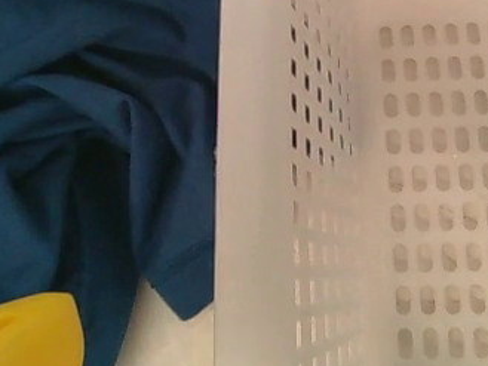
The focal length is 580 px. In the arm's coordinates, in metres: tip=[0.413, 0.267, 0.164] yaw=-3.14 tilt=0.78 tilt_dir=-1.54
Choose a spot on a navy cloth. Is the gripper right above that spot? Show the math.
Navy cloth: pixel (2, 117)
Spot straight below the gripper: (311, 306)
Gap right in the picture ≈ -0.110 m
Gap up in the picture ≈ 0.067 m
Picture right, in the arm's axes = (cos(yaw), sin(yaw)) = (cos(-3.14), sin(-3.14)) = (-1.000, -0.002)
Picture up, in the arm's axes = (-sin(yaw), cos(yaw)) = (0.002, -1.000)
Move = gap right · picture right + gap up · picture up = -0.110 · (-1.000, -0.002) + 0.067 · (0.002, -1.000) = (0.110, -0.067) m
New position = tip + move = (0.413, 0.267) + (0.110, -0.067) = (0.523, 0.200) m
Length of the move = √(0.110² + (-0.067)²) = 0.129 m
Lined up (within 0.02 m)? 0.129 ≥ 0.02, so no
